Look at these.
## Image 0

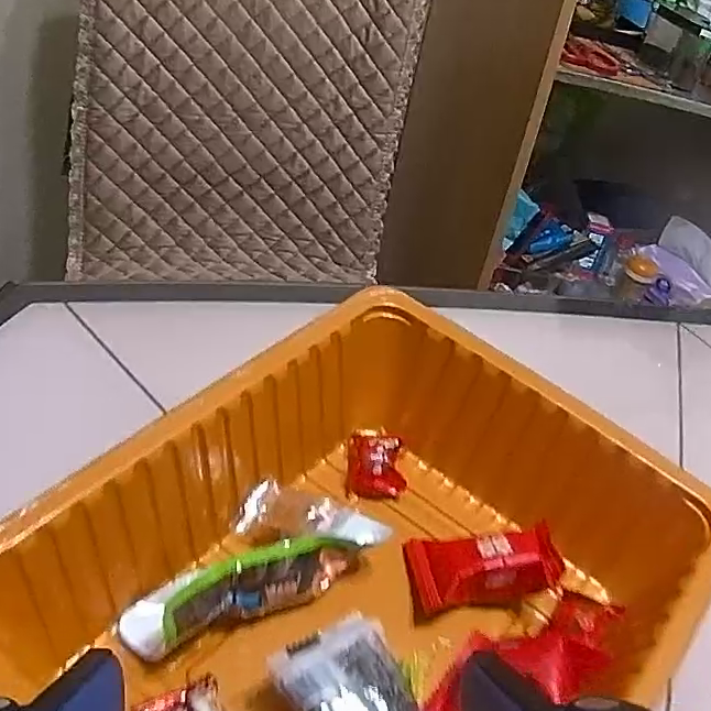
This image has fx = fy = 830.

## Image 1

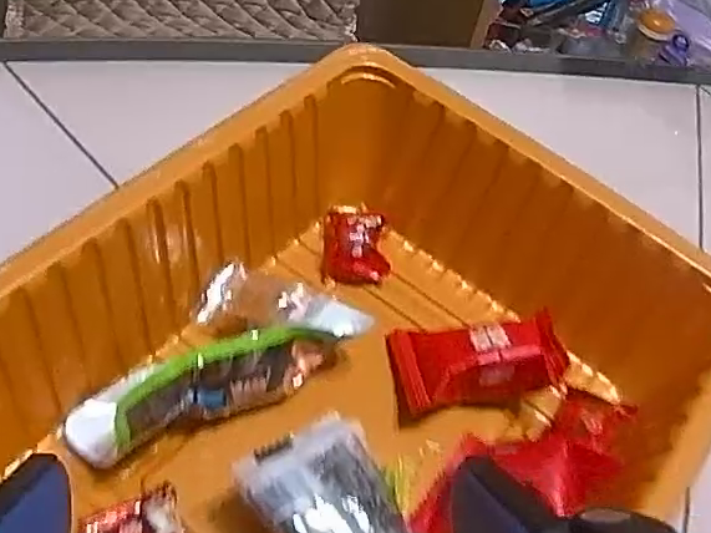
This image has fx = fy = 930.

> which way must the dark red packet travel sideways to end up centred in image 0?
Left
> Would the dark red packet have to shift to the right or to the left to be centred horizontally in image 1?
Left
